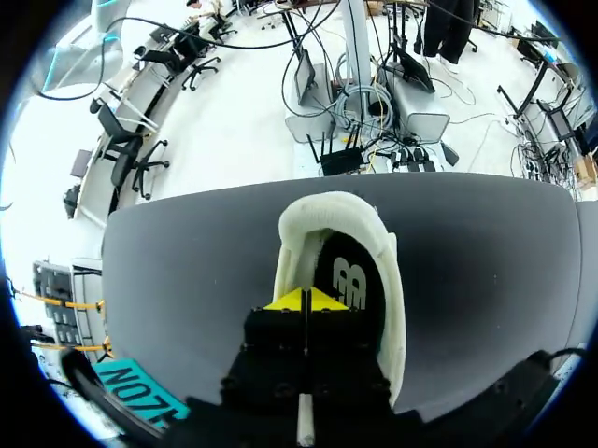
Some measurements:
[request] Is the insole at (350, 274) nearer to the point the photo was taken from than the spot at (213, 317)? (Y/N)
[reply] Y
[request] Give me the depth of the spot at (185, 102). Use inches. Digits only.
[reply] 73.6
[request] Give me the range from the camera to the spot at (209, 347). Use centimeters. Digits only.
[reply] 20.0
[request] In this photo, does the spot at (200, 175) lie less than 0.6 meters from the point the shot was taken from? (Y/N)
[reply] N
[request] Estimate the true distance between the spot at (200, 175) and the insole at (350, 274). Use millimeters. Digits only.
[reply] 1535
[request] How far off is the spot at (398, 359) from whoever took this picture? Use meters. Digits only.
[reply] 0.077
